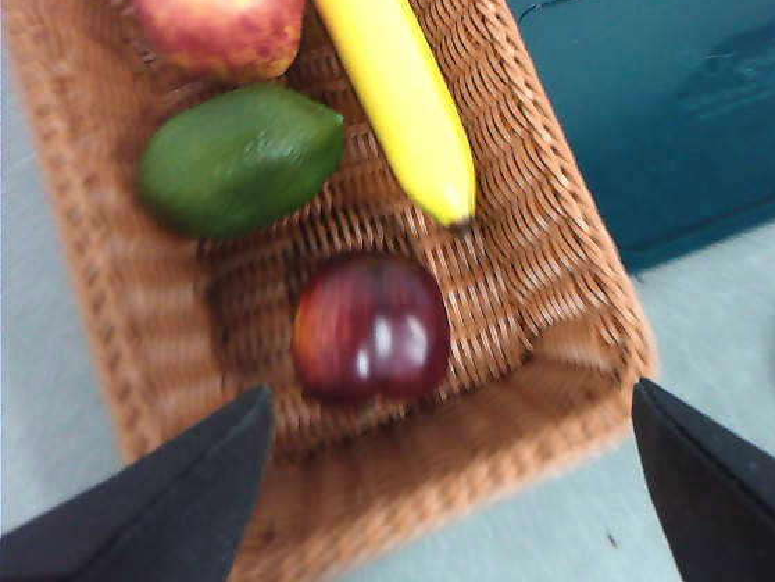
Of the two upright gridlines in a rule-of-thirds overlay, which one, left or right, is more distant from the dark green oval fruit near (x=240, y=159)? right
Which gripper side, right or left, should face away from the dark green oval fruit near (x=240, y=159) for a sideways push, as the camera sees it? right
